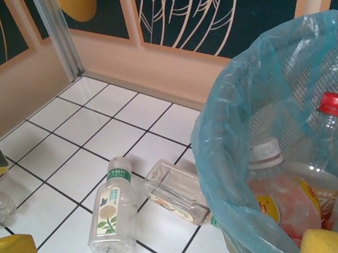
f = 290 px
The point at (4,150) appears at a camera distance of 62 cm.
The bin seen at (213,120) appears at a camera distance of 18 cm.
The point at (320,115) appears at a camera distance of 28 cm.
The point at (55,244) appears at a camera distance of 44 cm.
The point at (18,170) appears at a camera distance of 57 cm.
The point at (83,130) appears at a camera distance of 63 cm.
